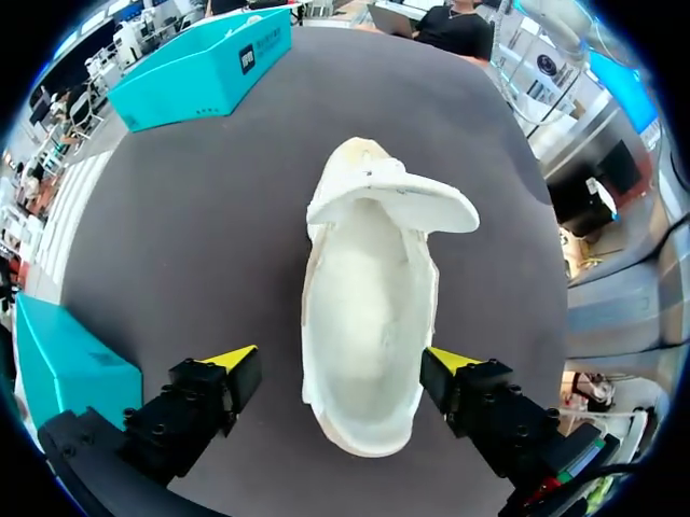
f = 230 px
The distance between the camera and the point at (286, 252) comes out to 24 cm.
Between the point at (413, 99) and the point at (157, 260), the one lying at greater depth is the point at (413, 99).
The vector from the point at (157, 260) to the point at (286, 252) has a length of 18 cm.
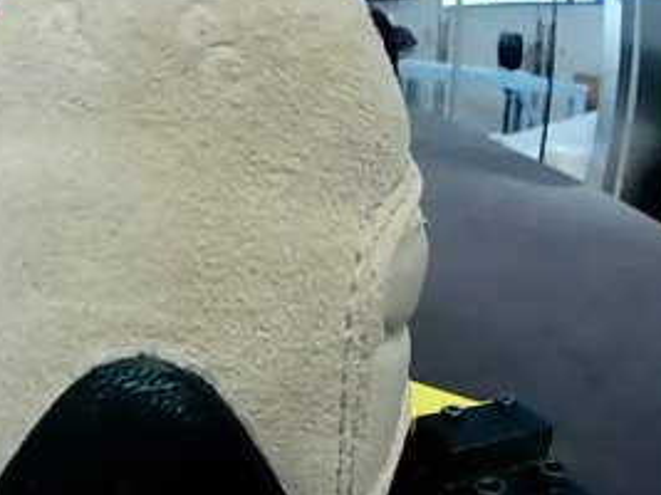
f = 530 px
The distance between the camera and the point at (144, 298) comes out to 5 cm.
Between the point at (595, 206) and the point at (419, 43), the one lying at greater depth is the point at (419, 43).
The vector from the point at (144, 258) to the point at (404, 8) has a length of 536 cm.
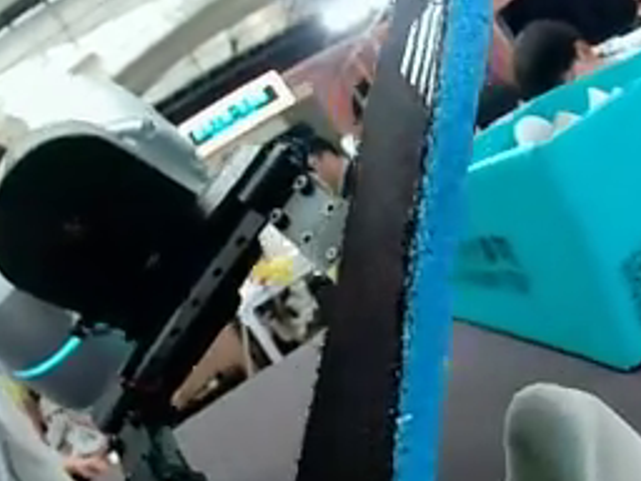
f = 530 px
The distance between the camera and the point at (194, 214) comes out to 20 cm.
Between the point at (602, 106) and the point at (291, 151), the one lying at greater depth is the point at (602, 106).
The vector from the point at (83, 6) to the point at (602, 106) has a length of 656 cm.
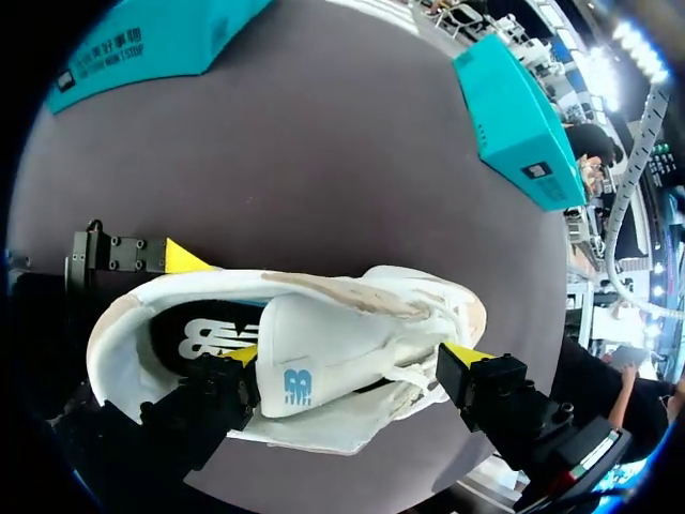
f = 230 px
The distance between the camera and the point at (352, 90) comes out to 21 cm.
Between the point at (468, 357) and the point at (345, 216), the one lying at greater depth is the point at (345, 216).
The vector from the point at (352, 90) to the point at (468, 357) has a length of 28 cm.
